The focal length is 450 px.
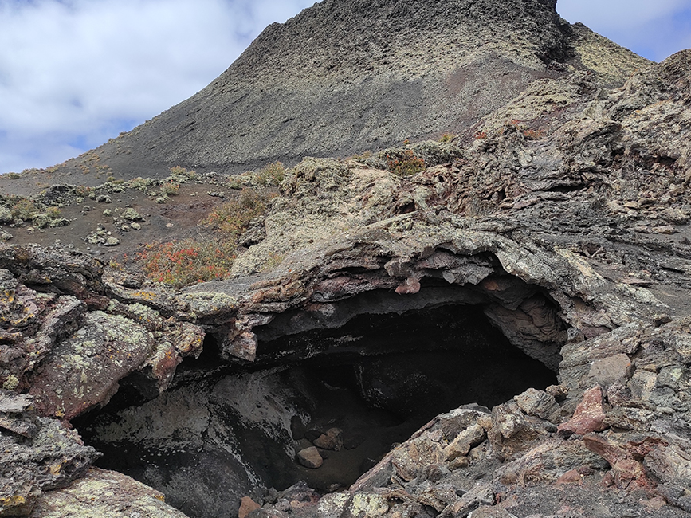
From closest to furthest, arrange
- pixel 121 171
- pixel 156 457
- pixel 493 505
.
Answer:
pixel 493 505
pixel 156 457
pixel 121 171

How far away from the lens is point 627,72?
3479 cm

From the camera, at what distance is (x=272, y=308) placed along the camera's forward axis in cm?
639

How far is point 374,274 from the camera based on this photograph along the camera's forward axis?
268 inches

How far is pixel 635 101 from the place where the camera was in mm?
12748

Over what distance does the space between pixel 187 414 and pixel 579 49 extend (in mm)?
44887

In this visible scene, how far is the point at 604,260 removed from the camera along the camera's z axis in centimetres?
739

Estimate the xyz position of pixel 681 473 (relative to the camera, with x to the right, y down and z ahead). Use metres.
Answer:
(2.23, 1.43, 2.90)

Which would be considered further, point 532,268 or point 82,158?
point 82,158

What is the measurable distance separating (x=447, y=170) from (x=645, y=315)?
7.79 m

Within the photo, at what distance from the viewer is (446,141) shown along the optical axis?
22963 millimetres

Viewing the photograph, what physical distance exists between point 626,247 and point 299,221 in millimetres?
8778

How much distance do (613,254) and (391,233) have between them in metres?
3.88

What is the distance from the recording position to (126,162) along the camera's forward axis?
43.5 meters

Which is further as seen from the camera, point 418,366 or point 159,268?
point 159,268

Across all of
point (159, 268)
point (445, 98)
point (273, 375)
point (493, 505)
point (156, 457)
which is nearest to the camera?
point (493, 505)

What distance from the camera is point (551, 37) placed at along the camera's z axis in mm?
37419

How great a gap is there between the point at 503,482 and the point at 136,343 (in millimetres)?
4081

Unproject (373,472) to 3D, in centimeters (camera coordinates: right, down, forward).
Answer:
(35, 268, 563)

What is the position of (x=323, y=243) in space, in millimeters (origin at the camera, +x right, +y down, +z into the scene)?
(-388, -286, 8322)

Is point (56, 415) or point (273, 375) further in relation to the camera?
point (273, 375)

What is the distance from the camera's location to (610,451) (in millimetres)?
3403

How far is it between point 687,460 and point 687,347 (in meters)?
1.42
